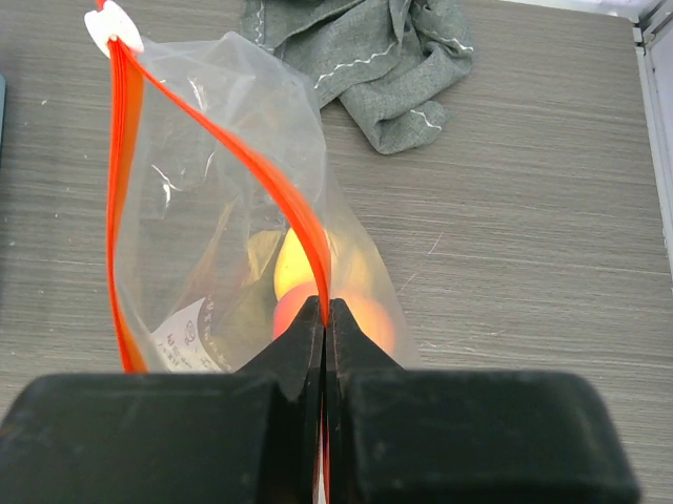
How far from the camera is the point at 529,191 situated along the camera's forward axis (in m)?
0.41

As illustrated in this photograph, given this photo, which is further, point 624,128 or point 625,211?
point 624,128

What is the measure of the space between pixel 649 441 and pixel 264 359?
1.364 ft

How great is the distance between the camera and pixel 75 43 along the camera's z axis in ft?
1.39

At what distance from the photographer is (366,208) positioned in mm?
395

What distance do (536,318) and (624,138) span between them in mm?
236

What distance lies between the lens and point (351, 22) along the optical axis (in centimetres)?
39.0

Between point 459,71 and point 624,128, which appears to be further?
point 624,128

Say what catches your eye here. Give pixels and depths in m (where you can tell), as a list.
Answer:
- cloth (389, 63): 0.411 m
- zip-top bag (210, 147)
- table (526, 242): 0.398 m

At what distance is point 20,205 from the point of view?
1.217 ft

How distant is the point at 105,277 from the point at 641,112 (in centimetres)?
58.0

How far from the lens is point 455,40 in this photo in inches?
16.14

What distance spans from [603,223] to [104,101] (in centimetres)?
51.3

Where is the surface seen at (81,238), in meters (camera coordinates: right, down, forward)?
(-0.223, -0.016, 0.366)

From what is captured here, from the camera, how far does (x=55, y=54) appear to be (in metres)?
0.42

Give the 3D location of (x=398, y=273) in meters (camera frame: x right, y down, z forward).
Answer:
(0.061, 0.015, 0.379)

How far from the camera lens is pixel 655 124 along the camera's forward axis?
45.4cm

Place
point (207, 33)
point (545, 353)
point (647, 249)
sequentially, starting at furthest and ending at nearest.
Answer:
point (207, 33) → point (647, 249) → point (545, 353)
